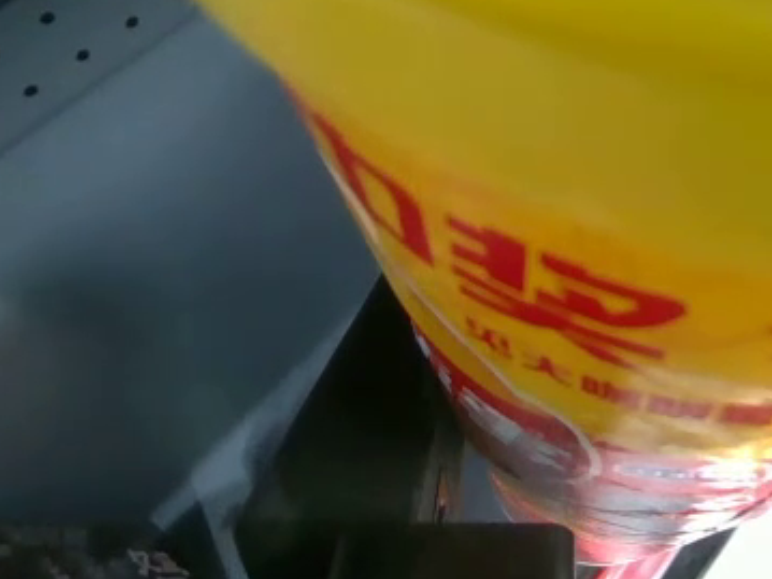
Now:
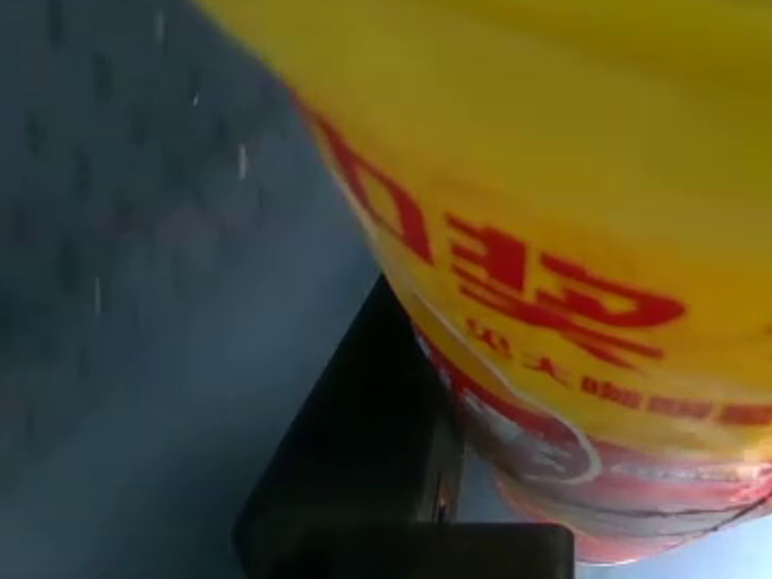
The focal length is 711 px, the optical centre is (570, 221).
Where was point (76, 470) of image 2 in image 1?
[72, 158]
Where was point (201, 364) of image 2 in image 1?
[193, 86]
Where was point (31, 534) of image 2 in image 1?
[29, 204]
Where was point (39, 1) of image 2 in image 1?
out of view
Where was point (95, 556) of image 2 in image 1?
[82, 229]
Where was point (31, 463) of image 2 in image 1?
[34, 148]
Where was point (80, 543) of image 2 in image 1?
[70, 217]
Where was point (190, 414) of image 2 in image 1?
[178, 126]
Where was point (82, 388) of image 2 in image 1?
[85, 93]
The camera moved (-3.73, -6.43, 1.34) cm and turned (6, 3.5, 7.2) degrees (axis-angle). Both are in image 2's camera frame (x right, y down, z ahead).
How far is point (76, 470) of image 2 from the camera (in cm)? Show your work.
Same point in image 1: (72, 158)
Lens distortion: small
Without the rotation = (72, 158) rotated by (-6, -3.5, -7.2) degrees = (4, 300)
Shift in y = 300 - 470 = -170 px
Pixels from centre = 300 - 221 = 79 px
Depth = (focal length * move down - pixels from centre * move ahead) / shift = (711 * (-6.43) - 79 * 1.34) / (-170) = (-4571.73 - 105.86) / (-170) = -4677.59 / (-170) = 27.5 cm
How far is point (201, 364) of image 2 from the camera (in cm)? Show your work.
Same point in image 1: (193, 86)
Lens distortion: small
Without the rotation = (193, 86) rotated by (-6, -3.5, -7.2) degrees = (130, 210)
Shift in y = 210 - 364 = -154 px
Pixels from centre = 210 - 221 = -11 px
Depth = (focal length * move down - pixels from centre * move ahead) / shift = (711 * (-6.43) - (-11) * 1.34) / (-154) = (-4571.73 - (-14.74)) / (-154) = -4556.99 / (-154) = 29.6 cm
